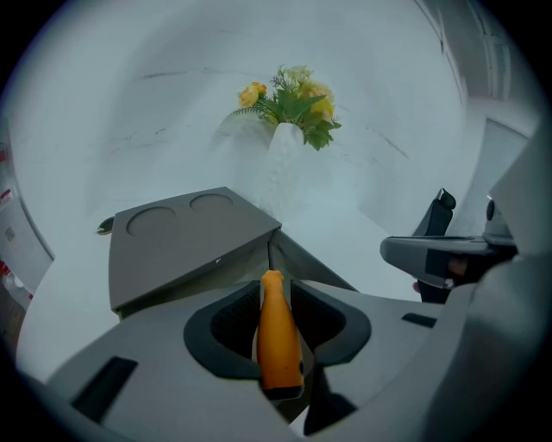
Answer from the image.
container in view ... yep
range to the orange handle (centimetres) ... 7.4
